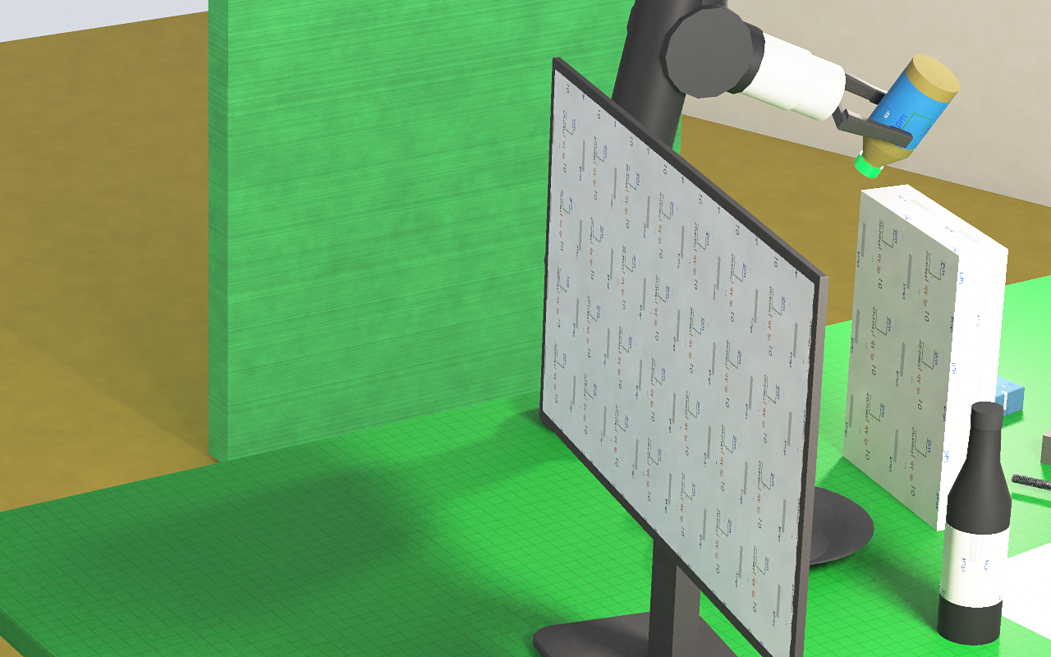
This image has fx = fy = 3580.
Operator: Depth reading at pixel <557, 398>?
Robot: 11.3ft, roughly.
Operator: Depth-wise, which is further back, pixel <291, 13> or the box near <920, 344>?
Robot: Pixel <291, 13> is the farther one.
Operator: I want to know how far the bottle near <908, 111> is from the camera.
Robot: About 12.5ft from the camera.
